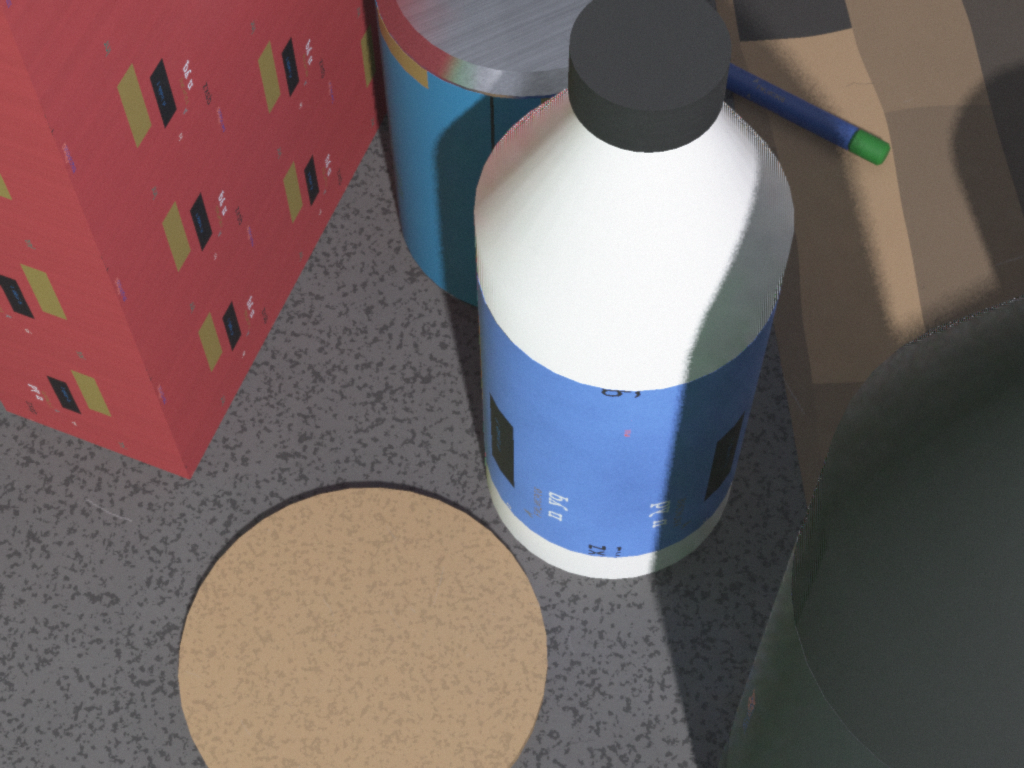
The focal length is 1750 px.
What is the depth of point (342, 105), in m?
0.497
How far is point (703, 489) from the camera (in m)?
0.434
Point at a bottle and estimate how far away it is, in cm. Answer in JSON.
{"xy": [626, 293], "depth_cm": 35.0}
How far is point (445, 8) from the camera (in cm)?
41.8
